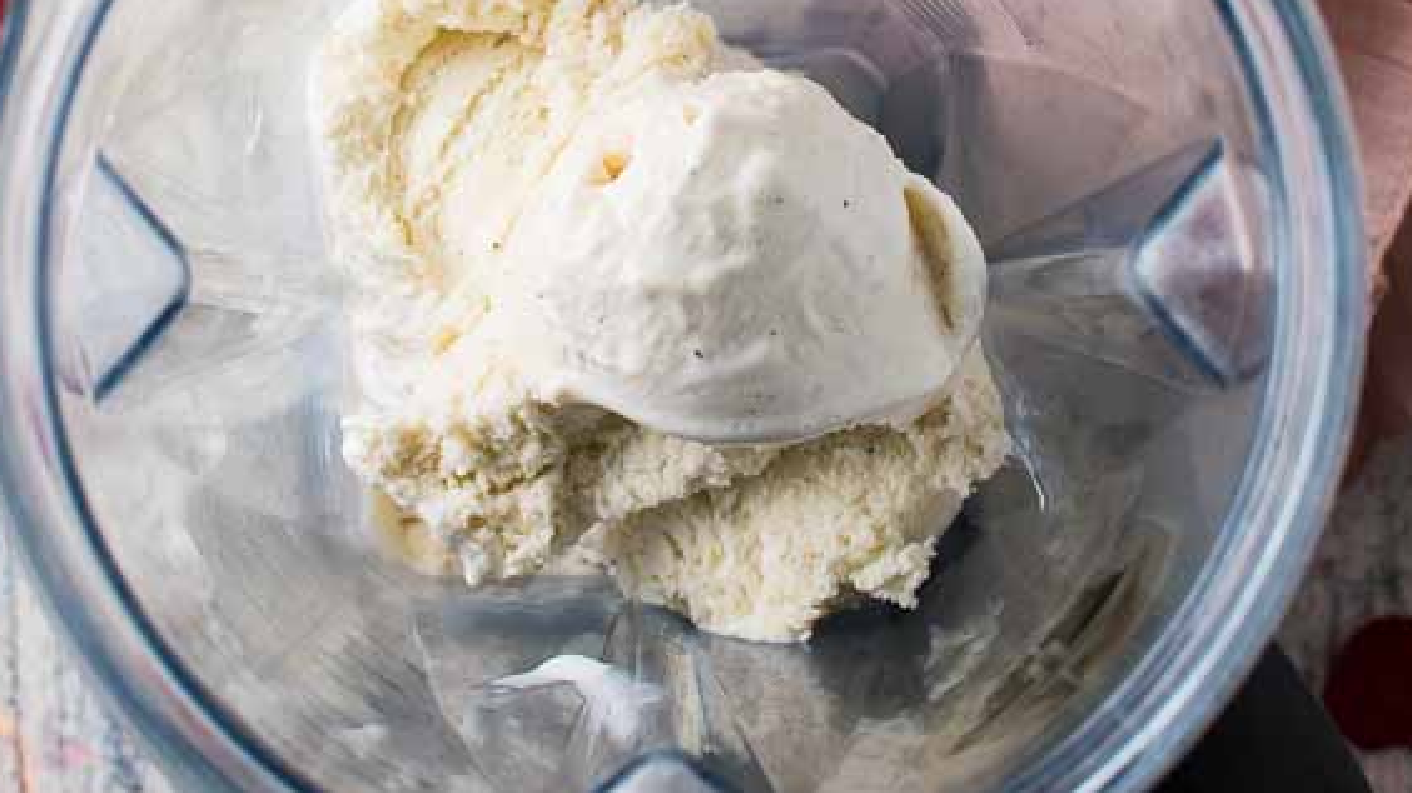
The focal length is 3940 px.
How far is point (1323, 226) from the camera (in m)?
0.599
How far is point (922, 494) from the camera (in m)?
0.625
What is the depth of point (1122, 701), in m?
0.602
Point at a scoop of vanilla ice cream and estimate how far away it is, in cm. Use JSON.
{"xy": [642, 298], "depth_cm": 58.9}
